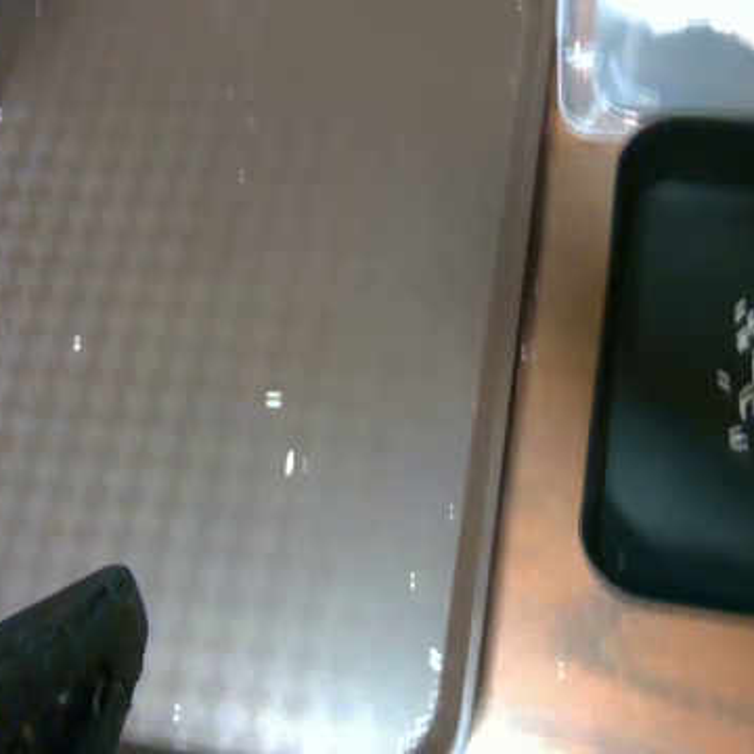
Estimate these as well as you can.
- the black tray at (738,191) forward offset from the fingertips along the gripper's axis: 0.23 metres
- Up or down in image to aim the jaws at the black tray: up
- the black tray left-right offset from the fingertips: right: 0.12 metres
